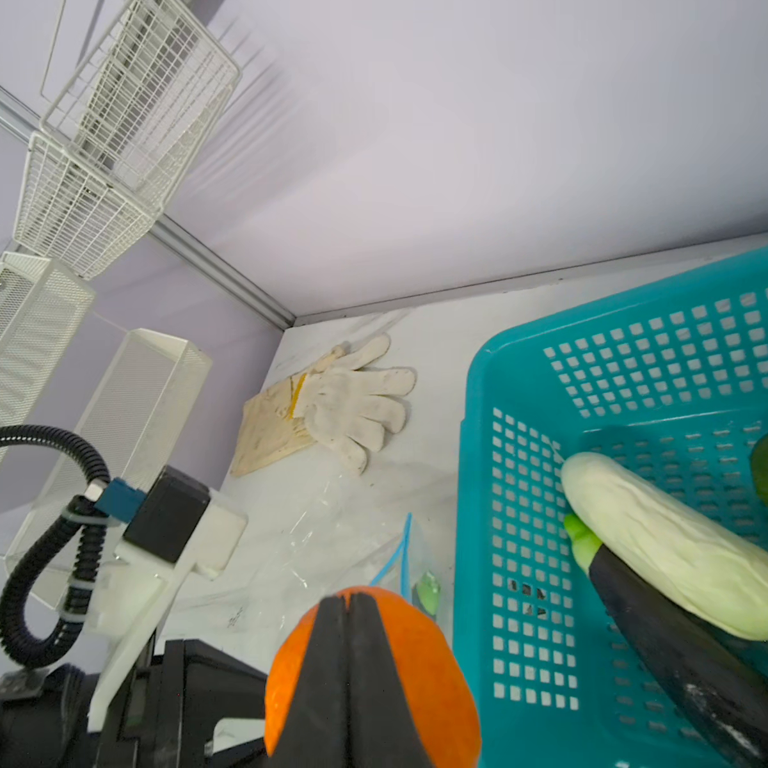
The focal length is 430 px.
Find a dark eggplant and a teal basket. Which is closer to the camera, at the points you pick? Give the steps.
Dark eggplant: at (742, 713), depth ≈ 20.4 cm
Teal basket: at (656, 377), depth ≈ 29.0 cm
Depths: 20.4 < 29.0
Answer: dark eggplant
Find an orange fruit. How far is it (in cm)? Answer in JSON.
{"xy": [430, 713], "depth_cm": 8.2}
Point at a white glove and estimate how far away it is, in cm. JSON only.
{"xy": [345, 406], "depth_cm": 56.4}
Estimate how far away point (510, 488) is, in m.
0.295
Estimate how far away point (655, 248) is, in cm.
39.2
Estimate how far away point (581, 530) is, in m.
0.294
